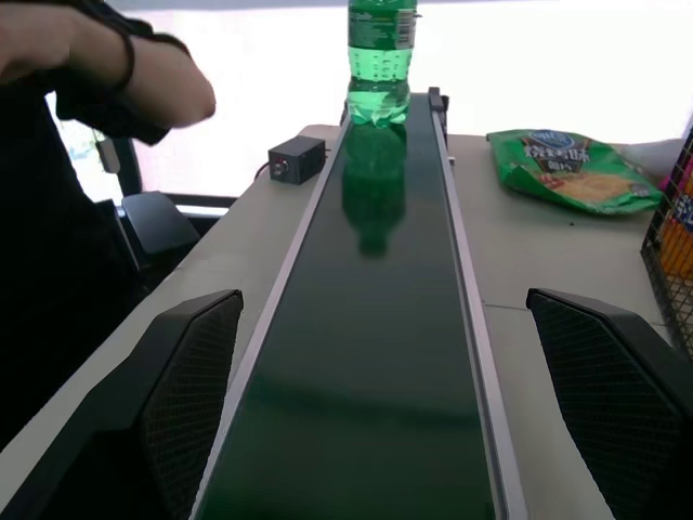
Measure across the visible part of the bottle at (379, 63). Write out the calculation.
Real span ≈ 5.4 cm
Edges: (350, 63), (410, 64)
Apparent span = √((410 − 350)² + (64 − 63)²) = 60 px
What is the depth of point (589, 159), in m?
0.466
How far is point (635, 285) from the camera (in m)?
0.315
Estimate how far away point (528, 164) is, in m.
0.460
